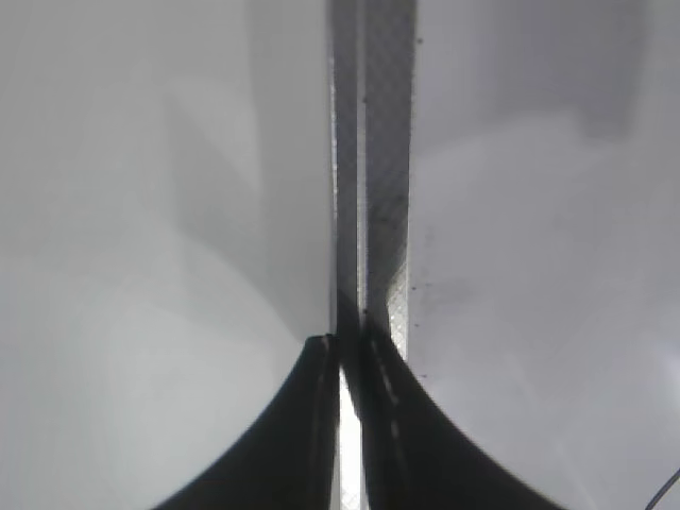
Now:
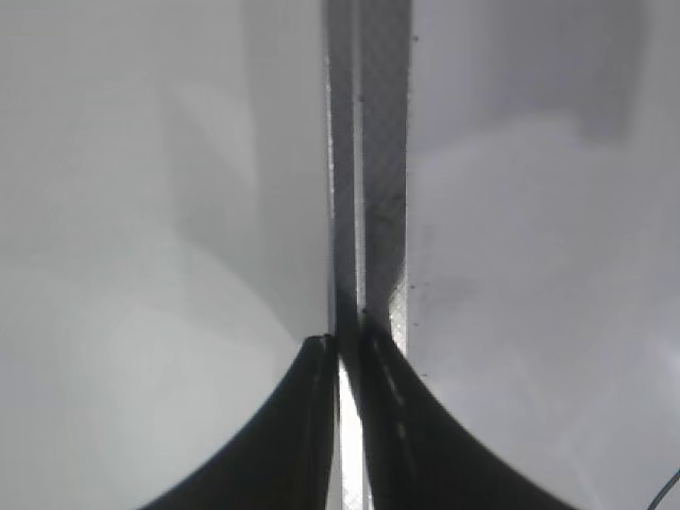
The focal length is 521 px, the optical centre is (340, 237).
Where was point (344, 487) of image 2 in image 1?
[342, 487]
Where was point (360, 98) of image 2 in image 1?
[363, 98]
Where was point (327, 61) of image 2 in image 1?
[331, 61]
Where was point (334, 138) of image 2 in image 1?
[336, 138]
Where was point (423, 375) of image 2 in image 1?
[422, 376]
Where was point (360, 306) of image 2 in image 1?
[361, 307]
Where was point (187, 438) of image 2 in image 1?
[187, 437]
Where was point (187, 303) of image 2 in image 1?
[188, 302]
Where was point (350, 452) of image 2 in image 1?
[349, 452]
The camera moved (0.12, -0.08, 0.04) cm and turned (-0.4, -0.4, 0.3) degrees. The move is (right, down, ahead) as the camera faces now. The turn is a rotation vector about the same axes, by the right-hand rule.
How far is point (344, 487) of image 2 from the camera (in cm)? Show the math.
Match in image 1: (342, 487)
Lens distortion: small
Without the rotation = (342, 487) rotated by (0.4, 0.4, -0.3) degrees = (347, 483)
Disparity in y = 483 − 487 = -4 px, too small to triangulate
Estimated depth ≈ 13.4 cm
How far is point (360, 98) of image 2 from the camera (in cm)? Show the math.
Match in image 1: (363, 98)
Lens distortion: small
Without the rotation = (363, 98) rotated by (0.4, 0.4, -0.3) degrees = (366, 94)
Disparity in x = 366 − 360 = 6 px, too small to triangulate
Estimated depth ≈ 10.0 cm
